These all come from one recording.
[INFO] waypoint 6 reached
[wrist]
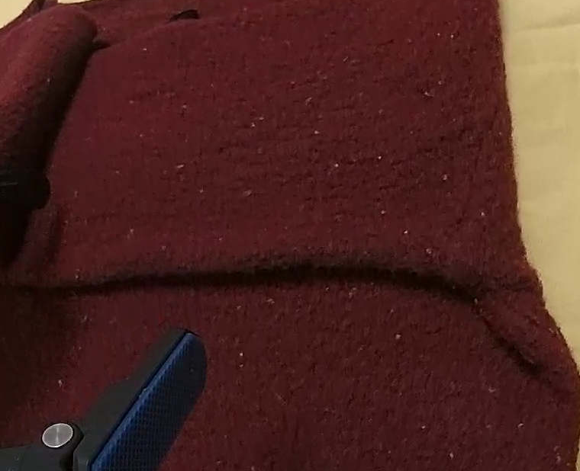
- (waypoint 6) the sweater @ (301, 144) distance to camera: 0.20 meters
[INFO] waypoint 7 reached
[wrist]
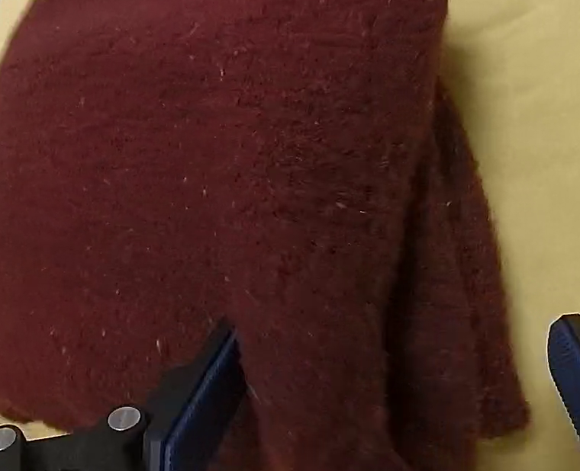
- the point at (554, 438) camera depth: 0.14 meters
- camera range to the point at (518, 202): 0.16 meters
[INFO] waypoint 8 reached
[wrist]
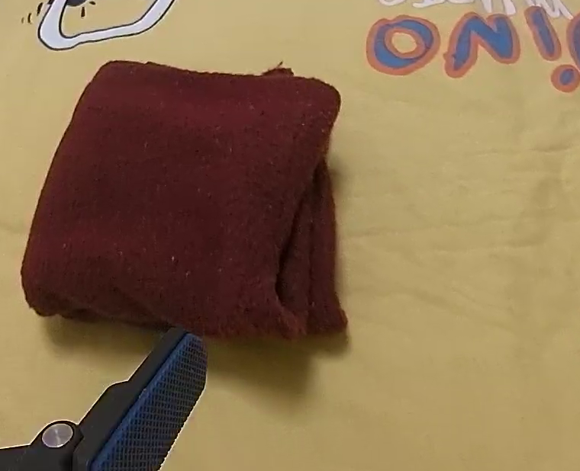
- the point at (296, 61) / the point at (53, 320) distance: 0.34 meters
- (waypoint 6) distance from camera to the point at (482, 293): 0.16 meters
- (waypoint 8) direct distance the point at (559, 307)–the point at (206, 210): 0.25 meters
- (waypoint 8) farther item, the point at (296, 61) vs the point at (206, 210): the point at (296, 61)
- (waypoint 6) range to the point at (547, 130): 0.18 meters
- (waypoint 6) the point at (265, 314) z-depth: 0.18 meters
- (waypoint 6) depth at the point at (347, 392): 0.16 meters
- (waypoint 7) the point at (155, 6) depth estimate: 0.16 meters
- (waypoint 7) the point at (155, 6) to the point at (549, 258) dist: 0.18 meters
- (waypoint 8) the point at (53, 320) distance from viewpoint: 0.35 meters
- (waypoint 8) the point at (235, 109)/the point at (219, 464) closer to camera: the point at (219, 464)
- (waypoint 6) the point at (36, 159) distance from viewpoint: 0.24 meters
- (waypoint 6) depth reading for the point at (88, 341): 0.20 meters
